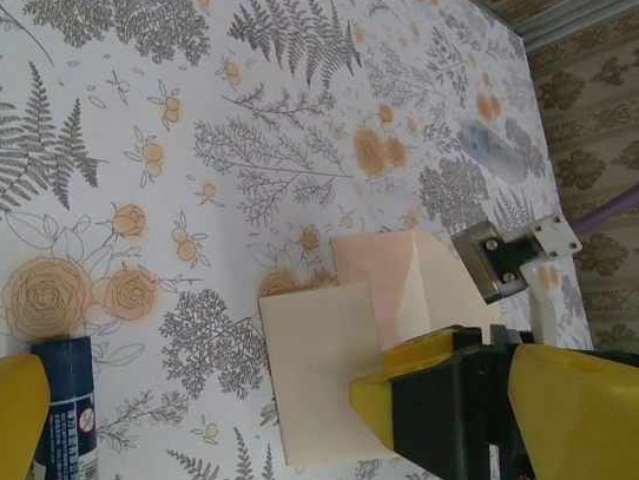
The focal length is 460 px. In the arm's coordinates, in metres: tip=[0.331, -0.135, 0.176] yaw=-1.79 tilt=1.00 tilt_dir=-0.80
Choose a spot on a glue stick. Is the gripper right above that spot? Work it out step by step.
Glue stick: at (67, 421)
Going straight down, the gripper lands at: (64, 368)
Gap right in the picture ≈ 0.005 m
Gap up in the picture ≈ -0.020 m
Picture right, in the arm's axes = (cos(yaw), sin(yaw)) = (cos(-1.79), sin(-1.79)) = (-0.217, -0.976)
Picture up, in the arm's axes = (-sin(yaw), cos(yaw)) = (0.976, -0.217)
Move = gap right · picture right + gap up · picture up = 0.005 · (-0.217, -0.976) + (-0.020) · (0.976, -0.217) = (-0.021, -0.001) m
Target = tip + move = (0.331, -0.135) + (-0.021, -0.001) = (0.310, -0.136) m
Distance to move = √((-0.021)² + (-0.001)²) = 0.021 m
Lined up (within 0.02 m)? 0.021 ≥ 0.02, so no
